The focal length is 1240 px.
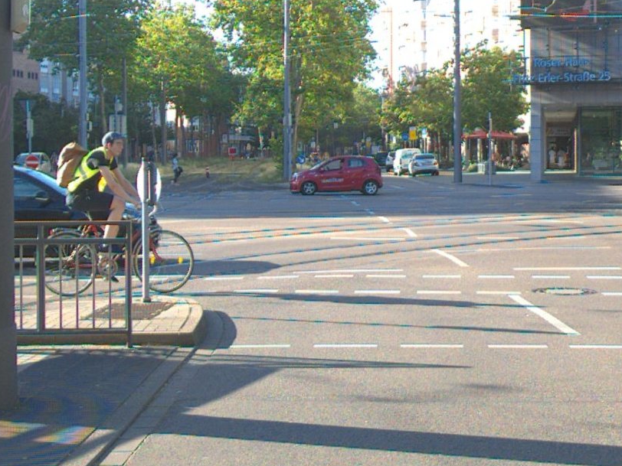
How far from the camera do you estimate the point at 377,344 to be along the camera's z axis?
10.2 metres

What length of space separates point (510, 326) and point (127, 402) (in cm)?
437

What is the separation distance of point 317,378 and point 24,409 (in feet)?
6.71

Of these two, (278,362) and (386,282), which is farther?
(386,282)

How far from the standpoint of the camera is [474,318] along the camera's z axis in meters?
11.7

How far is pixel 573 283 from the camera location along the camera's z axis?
48.4ft

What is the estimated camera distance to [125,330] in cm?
1007

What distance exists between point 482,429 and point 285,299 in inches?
256

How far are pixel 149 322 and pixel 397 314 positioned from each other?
8.49 ft

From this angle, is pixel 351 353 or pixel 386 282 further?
pixel 386 282

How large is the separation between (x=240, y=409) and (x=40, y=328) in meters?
2.95

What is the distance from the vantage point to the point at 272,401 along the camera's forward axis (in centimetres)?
797

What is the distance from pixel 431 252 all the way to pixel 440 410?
12.3 metres

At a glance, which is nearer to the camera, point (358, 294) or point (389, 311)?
point (389, 311)

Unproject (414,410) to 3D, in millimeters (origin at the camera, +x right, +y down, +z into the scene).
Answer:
(642, 1041, 7670)

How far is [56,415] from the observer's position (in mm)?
7526

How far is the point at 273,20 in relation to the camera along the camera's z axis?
224 feet

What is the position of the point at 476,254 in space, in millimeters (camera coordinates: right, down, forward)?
(2544, 321, 18895)

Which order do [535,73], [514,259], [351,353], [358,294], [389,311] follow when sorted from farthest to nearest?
[535,73] → [514,259] → [358,294] → [389,311] → [351,353]

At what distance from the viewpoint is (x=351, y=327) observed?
11.3m

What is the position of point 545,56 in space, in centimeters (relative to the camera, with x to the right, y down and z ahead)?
(1224, -877, 6345)

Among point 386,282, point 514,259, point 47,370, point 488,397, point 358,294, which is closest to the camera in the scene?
point 488,397

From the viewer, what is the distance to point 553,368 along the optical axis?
896cm
